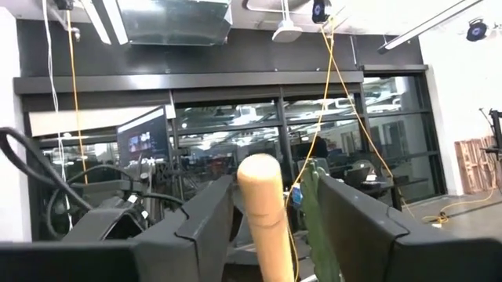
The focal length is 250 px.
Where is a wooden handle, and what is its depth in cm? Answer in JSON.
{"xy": [259, 172], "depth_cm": 9.5}
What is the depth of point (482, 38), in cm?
440.9
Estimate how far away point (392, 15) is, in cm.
390.0
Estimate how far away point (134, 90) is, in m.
3.162
